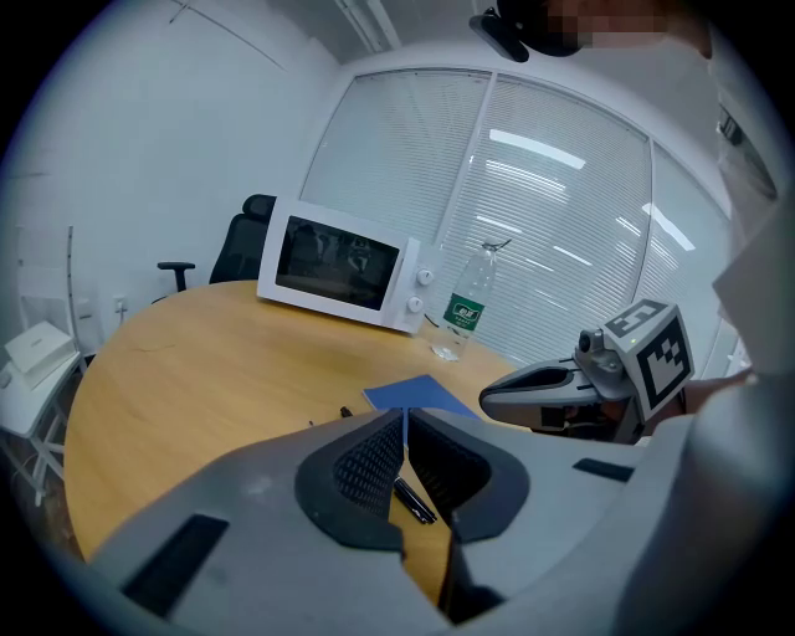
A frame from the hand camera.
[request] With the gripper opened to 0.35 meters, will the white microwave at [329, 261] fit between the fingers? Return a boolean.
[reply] True
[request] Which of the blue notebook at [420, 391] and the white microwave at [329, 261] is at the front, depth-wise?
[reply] That's the blue notebook.
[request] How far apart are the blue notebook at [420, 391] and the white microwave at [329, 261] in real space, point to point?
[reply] It's about 0.341 meters.
